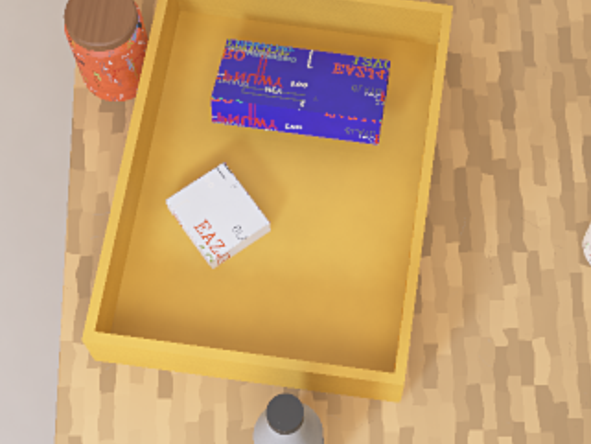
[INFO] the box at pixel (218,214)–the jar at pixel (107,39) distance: 0.20 metres
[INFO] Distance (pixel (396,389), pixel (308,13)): 0.42 metres
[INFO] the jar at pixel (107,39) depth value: 1.31 metres
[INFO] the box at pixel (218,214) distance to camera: 1.35 metres
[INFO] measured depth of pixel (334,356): 1.32 metres
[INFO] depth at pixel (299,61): 1.39 metres
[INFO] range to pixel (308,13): 1.42 metres
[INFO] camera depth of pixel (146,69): 1.36 metres
